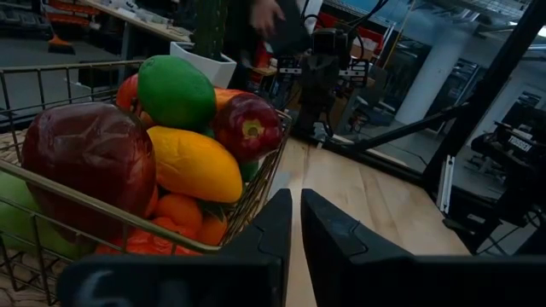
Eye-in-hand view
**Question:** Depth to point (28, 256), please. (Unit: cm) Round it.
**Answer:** 22

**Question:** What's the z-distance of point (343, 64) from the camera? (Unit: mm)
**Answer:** 559

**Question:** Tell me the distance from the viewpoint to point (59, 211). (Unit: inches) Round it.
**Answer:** 6

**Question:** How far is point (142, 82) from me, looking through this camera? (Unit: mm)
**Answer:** 249

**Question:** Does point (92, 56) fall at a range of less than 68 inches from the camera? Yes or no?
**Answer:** No.

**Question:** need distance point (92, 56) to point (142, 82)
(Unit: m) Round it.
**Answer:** 4.12

